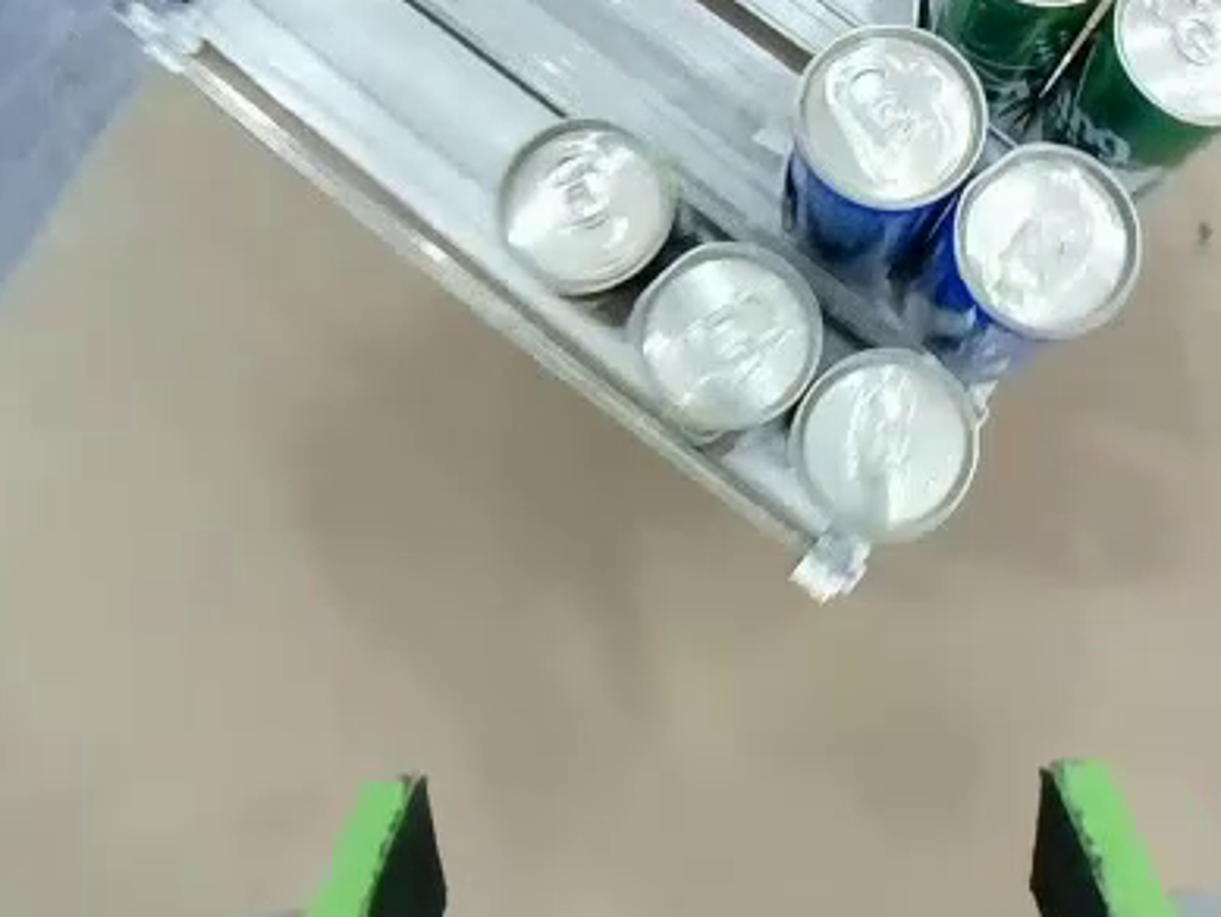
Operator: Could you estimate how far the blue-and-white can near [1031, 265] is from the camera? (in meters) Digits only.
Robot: 0.291
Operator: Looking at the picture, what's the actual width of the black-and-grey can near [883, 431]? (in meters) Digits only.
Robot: 0.052
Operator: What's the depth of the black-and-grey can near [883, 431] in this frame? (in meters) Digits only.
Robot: 0.310
